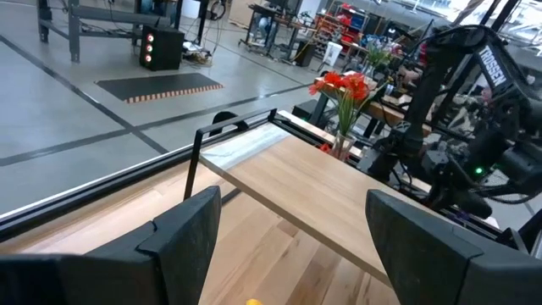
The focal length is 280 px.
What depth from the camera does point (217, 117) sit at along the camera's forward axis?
0.761 m

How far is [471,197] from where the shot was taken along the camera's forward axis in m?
0.507

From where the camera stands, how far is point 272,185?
35.6cm

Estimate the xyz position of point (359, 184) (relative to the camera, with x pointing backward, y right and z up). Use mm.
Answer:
(-432, 137, -46)

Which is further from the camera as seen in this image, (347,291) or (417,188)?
(417,188)

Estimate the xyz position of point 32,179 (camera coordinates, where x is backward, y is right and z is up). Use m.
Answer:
(-1.421, -1.256, -0.128)

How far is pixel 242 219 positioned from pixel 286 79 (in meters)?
4.465

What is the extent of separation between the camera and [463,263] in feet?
0.202

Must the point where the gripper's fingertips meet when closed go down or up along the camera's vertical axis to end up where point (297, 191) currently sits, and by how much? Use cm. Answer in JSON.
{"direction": "down", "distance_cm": 2.9}

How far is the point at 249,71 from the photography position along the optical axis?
4.439 metres

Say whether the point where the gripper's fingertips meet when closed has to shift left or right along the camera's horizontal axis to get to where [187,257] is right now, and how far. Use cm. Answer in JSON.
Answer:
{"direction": "left", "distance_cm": 3.5}

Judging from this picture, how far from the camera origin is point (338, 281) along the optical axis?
1.465 ft

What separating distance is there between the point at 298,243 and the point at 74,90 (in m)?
2.615

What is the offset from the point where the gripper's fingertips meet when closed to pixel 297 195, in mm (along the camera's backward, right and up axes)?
(-243, 22, -33)

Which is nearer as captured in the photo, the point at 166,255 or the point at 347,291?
the point at 166,255

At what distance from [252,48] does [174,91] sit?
2.764 meters

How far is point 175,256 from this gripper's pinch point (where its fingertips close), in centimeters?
5.3

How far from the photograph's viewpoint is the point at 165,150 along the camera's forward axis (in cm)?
199.9

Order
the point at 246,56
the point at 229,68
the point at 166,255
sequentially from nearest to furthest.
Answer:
the point at 166,255, the point at 229,68, the point at 246,56

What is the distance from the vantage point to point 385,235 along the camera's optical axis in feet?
0.310

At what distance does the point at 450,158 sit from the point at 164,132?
2071 millimetres

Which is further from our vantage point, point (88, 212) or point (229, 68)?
point (229, 68)

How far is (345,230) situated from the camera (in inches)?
12.70

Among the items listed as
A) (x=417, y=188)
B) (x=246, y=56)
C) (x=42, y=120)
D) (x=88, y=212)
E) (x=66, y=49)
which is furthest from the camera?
(x=246, y=56)

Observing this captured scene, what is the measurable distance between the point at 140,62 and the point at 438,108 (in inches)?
124.30

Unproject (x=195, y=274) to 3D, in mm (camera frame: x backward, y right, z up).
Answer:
(-86, -24, -38)

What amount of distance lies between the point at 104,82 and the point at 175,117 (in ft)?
2.671
